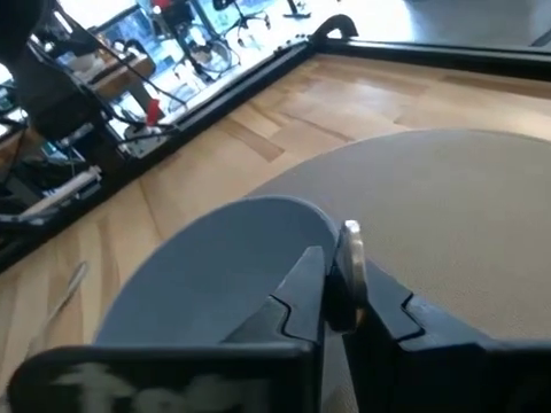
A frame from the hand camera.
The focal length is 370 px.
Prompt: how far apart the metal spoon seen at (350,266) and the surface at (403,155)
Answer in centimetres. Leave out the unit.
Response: 26.0

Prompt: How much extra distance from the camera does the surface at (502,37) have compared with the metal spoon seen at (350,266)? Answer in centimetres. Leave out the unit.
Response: 189.2

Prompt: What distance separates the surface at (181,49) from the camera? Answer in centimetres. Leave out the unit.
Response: 394.3

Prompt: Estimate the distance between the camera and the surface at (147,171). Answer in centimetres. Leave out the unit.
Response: 56.7

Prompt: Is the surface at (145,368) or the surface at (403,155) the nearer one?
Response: surface at (145,368)

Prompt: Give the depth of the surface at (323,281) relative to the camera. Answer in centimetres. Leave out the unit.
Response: 8.3

